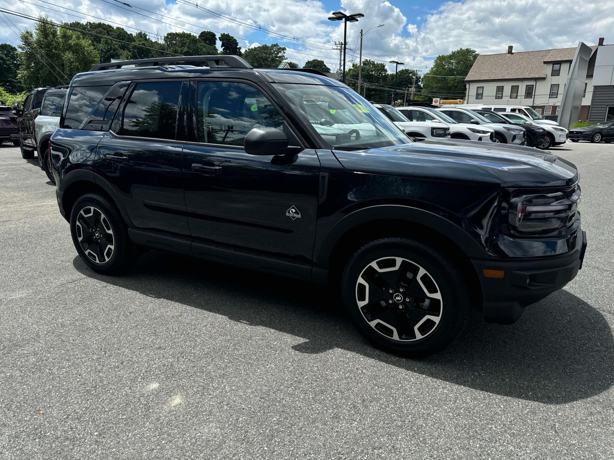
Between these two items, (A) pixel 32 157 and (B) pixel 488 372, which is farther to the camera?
(A) pixel 32 157

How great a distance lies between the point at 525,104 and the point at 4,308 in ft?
233

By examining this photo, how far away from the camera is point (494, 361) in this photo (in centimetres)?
293

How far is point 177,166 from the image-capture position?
3580mm

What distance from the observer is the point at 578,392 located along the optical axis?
2.60m

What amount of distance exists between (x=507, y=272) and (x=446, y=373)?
751 millimetres

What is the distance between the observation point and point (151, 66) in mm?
4004

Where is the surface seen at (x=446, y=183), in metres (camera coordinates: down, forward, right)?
(-0.27, 2.62, 0.81)

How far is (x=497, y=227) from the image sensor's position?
99.7 inches

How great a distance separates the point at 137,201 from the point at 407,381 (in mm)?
2664

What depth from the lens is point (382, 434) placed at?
7.41ft

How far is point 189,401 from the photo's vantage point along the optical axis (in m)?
2.51

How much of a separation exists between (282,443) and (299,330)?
3.95 feet

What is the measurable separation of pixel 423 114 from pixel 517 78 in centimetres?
5765

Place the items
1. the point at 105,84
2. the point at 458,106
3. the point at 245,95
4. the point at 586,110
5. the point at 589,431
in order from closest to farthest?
1. the point at 589,431
2. the point at 245,95
3. the point at 105,84
4. the point at 458,106
5. the point at 586,110

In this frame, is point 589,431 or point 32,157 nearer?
point 589,431

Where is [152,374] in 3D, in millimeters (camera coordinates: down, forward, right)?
(881, 2762, -940)

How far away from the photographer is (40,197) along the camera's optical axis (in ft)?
27.6

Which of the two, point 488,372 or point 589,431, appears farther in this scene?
point 488,372

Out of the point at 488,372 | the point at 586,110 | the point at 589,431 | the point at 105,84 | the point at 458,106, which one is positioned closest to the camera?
the point at 589,431

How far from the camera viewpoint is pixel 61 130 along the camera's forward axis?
4453 millimetres

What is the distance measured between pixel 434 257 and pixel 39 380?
245 centimetres

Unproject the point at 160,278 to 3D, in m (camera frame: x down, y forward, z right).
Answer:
(0.47, 4.43, -1.43)
